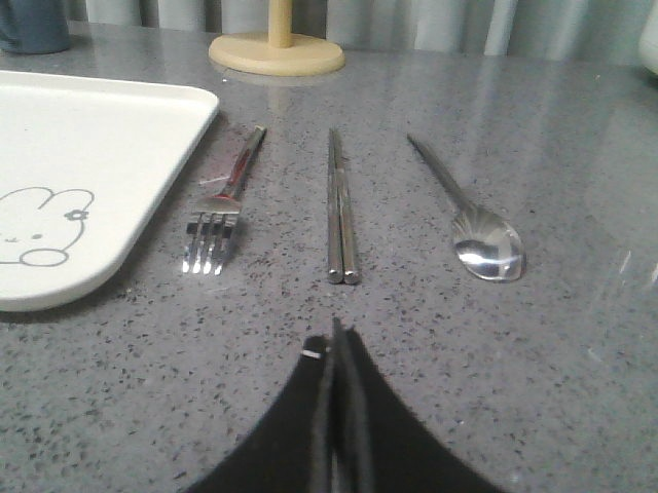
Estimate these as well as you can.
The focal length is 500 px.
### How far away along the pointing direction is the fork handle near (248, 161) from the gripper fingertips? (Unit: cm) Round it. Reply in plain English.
Counting only the direction the gripper points, the fork handle near (248, 161) is ahead of the jaw tips by 23 centimeters.

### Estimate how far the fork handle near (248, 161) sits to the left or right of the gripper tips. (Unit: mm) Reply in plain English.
Centering the tool tip on the fork handle near (248, 161) calls for a sideways translation of 56 millimeters to the left.

